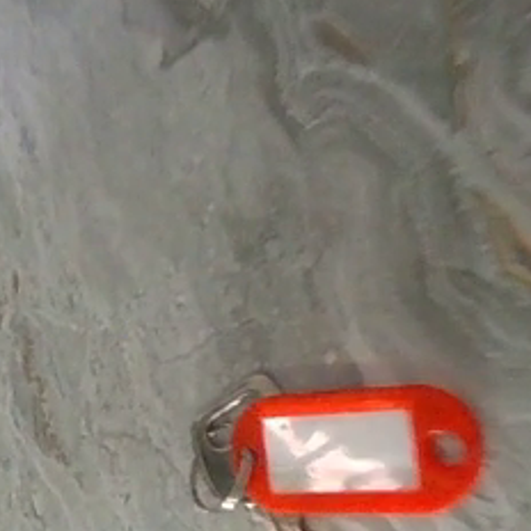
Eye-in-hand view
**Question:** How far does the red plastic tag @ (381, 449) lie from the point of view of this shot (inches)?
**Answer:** 6.2

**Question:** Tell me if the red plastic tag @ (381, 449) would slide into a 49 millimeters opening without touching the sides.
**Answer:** Yep.

